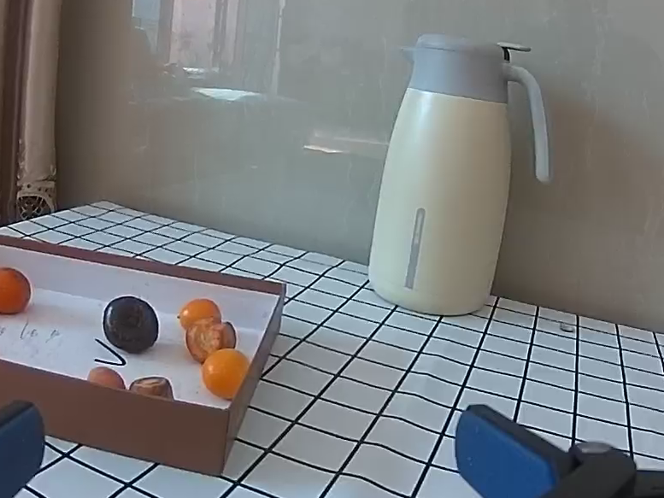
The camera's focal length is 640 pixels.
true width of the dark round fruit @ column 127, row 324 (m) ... 0.043
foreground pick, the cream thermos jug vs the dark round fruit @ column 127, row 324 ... dark round fruit
